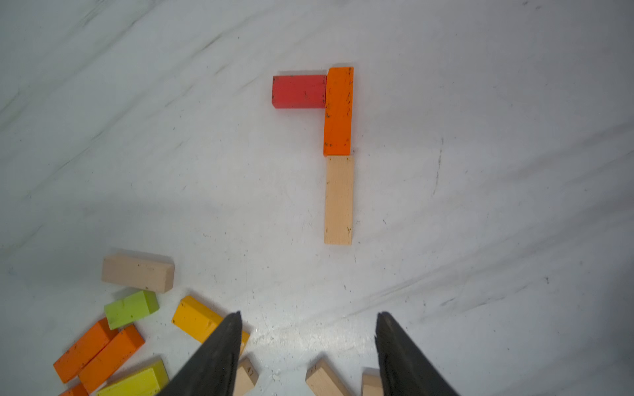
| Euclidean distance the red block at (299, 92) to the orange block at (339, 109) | 4.9cm. |
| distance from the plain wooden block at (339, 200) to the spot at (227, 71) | 20.4cm. |
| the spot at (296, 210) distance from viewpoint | 25.8cm. |
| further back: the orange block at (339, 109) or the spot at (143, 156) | The spot at (143, 156). |
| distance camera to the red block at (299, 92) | 24.7cm. |
